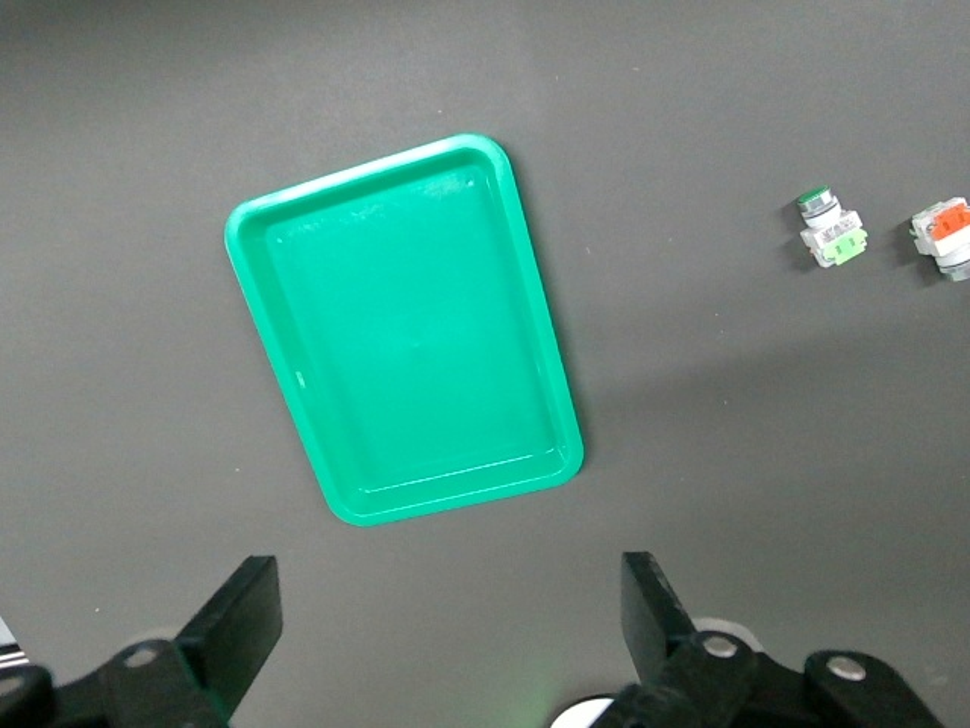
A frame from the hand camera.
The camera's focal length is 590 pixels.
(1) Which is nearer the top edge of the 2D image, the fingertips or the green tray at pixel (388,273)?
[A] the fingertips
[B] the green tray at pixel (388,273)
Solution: B
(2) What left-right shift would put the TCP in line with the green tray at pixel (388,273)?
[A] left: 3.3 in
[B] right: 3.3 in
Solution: A
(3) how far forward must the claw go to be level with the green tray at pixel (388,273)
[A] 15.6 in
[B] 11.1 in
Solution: A
